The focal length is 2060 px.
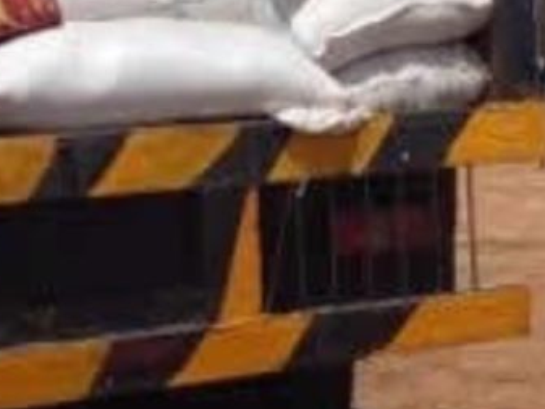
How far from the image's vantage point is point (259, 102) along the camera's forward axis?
161 inches

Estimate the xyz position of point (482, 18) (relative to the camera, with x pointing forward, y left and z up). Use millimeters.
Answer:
(4471, -457, 405)

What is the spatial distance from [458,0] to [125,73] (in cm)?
83

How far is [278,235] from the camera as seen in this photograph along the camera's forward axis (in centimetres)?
419

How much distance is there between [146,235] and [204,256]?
12cm

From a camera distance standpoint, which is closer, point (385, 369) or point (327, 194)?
point (327, 194)

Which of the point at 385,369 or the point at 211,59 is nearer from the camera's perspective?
the point at 211,59

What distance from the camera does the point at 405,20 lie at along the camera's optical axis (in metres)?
4.35

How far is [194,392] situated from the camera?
5.51m

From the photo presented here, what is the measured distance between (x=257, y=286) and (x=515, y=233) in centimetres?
704

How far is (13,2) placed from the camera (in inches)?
162

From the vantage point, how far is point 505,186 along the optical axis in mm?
13549

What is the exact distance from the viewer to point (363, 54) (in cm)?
440

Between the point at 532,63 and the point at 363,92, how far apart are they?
388 millimetres

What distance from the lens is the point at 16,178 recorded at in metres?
3.85

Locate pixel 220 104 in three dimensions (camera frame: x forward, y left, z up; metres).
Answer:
(4.07, 0.10, 0.20)

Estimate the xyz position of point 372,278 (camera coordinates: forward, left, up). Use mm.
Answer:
(4350, -212, -157)

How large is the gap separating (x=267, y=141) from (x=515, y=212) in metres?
8.11

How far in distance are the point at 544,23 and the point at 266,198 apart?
0.78 m

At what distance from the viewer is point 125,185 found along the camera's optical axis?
12.9 feet
